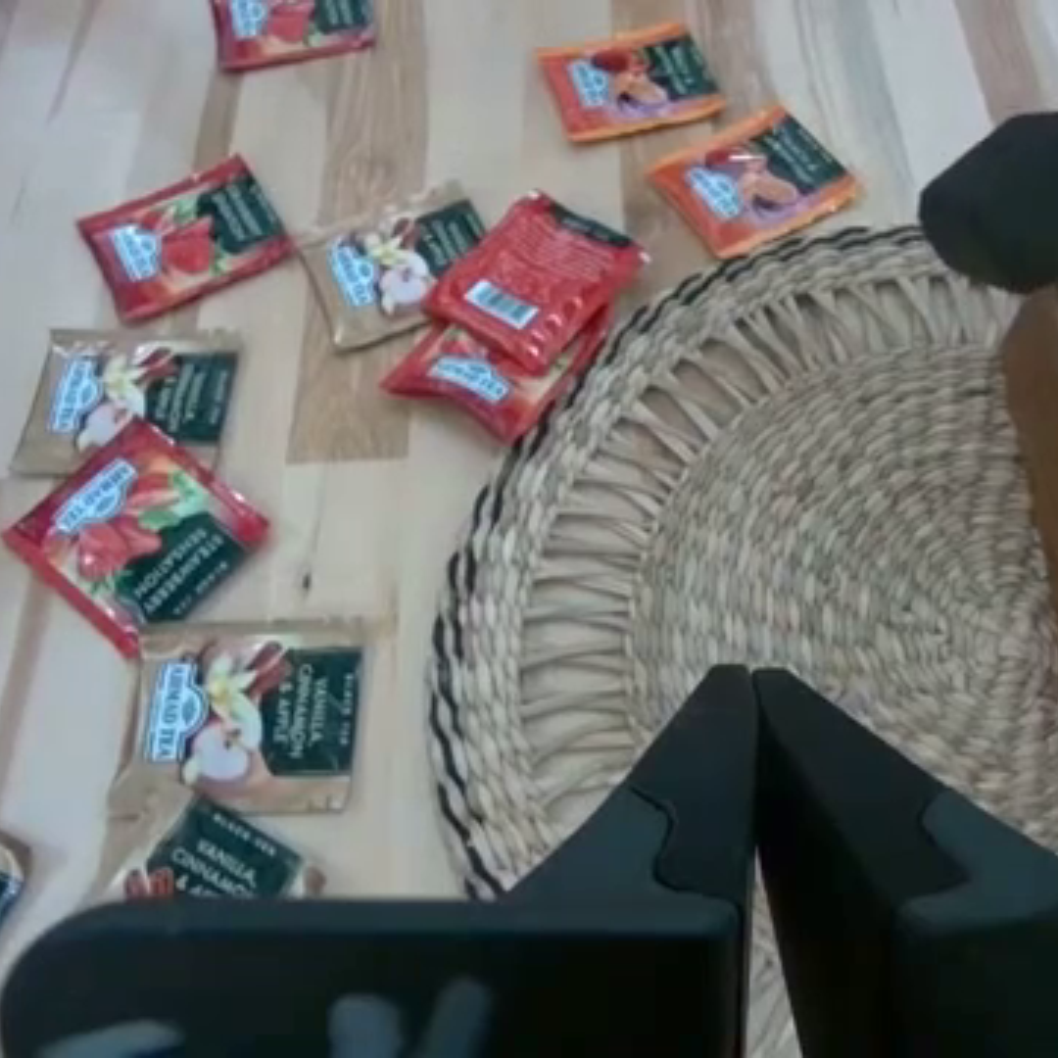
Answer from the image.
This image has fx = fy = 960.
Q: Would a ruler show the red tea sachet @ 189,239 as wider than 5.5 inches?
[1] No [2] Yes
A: 1
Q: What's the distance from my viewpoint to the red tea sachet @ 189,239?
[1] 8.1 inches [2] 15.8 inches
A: 2
